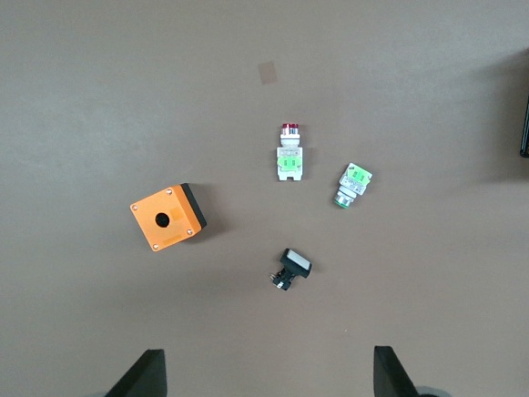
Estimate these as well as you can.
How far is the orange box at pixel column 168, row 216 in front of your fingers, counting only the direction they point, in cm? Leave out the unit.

34.6

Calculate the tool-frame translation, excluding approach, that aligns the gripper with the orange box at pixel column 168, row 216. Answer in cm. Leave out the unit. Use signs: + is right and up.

-17.0, 4.1

